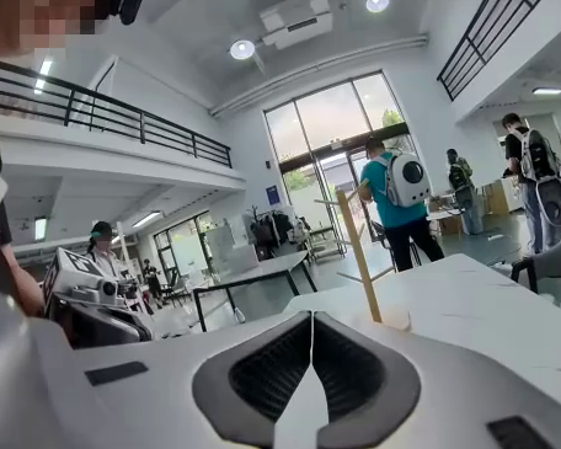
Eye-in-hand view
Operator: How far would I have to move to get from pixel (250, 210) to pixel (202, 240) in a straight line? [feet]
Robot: 5.9 ft
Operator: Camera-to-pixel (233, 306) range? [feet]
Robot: 7.7 ft
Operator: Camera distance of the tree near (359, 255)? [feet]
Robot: 1.2 ft
